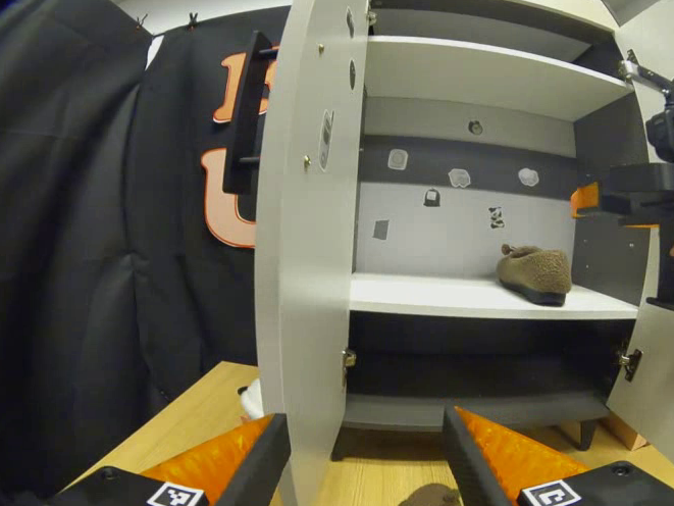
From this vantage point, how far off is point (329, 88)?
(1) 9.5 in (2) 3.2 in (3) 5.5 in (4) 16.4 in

1

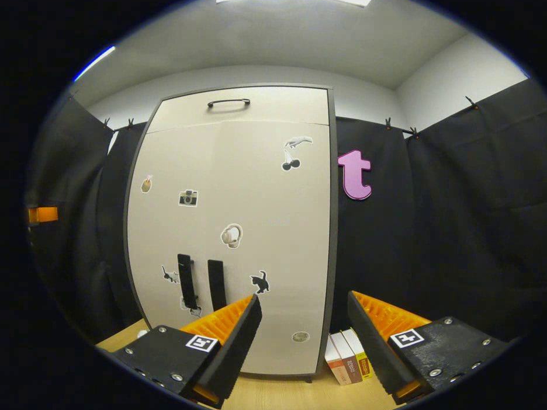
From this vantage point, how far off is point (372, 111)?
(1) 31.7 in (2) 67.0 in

2

